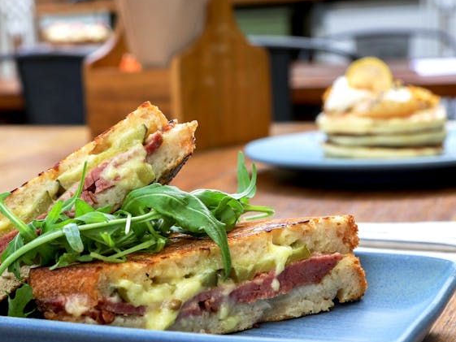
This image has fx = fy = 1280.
**Question:** Width across the pancake stack, please. Tell me briefly.
**Answer:** Something like 106 millimeters.

**Question:** The green salad garnish and the pancake stack: which of them is farther from the lens? Answer in a sentence.
**Answer:** The pancake stack is deeper.

**Question:** Depth reading at the toasted bread crust located at (192,259)? Tell me briefly.
**Answer:** Somewhere near 567 millimeters.

